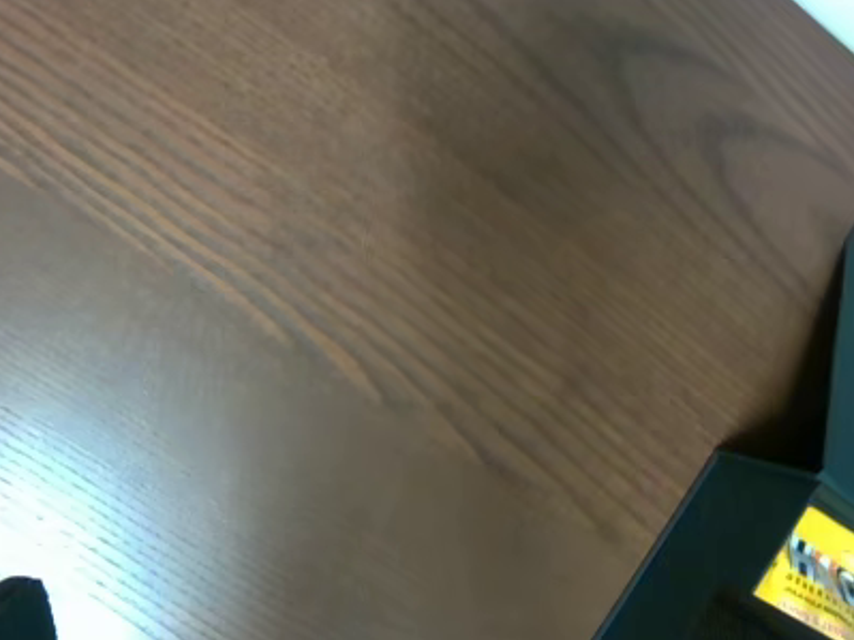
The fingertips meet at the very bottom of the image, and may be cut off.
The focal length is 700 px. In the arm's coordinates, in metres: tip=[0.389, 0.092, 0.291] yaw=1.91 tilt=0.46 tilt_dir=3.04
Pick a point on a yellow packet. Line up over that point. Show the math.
Yellow packet: at (835, 583)
Going straight down, the gripper lands at: (251, 406)
Error right in the image ~ 0.306 m
Error up in the image ~ -0.090 m
Image right, in the arm's axes = (cos(yaw), sin(yaw)) = (cos(1.91), sin(1.91)) = (-0.333, 0.943)
Image up, in the arm's axes = (-sin(yaw), cos(yaw)) = (-0.943, -0.333)
Move = error right * image right + error up * image up = 0.306 * (-0.333, 0.943) + (-0.090) * (-0.943, -0.333) = (-0.017, 0.319) m
Target = tip + move = (0.389, 0.092) + (-0.017, 0.319) = (0.372, 0.411) m
Length of the move = sqrt((-0.017)**2 + 0.319**2) = 0.319 m
Lined up before the move (within 0.02 m)? 0.319 >= 0.02, so no
